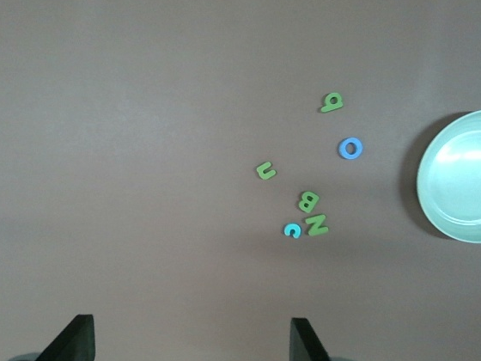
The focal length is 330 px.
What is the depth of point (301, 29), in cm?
48.8
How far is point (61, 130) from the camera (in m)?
0.526
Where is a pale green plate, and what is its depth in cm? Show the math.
Location: (460, 178)
Edge pixels: (450, 123), (450, 236)
Apparent size = 236 - 123 = 113 px
Actual size ≈ 17.1 cm
Distance = focal length × actual size / apparent size = 330 × 17.1 / 113 = 49.9 cm
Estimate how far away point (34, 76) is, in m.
0.514
